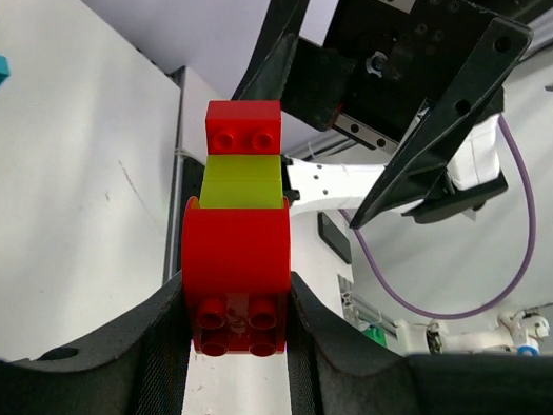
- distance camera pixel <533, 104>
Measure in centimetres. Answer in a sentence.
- The camera sees pixel <533, 104> at a depth of 98 centimetres.
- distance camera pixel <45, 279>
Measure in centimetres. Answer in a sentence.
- The camera sees pixel <45, 279> at a depth of 36 centimetres.
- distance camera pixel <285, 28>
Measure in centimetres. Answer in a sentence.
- The camera sees pixel <285, 28> at a depth of 23 centimetres.
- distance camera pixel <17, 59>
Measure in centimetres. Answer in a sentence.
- The camera sees pixel <17, 59> at a depth of 42 centimetres.
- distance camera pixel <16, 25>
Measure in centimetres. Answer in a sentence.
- The camera sees pixel <16, 25> at a depth of 44 centimetres.
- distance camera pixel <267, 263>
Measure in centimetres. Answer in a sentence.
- The camera sees pixel <267, 263> at a depth of 12 centimetres.
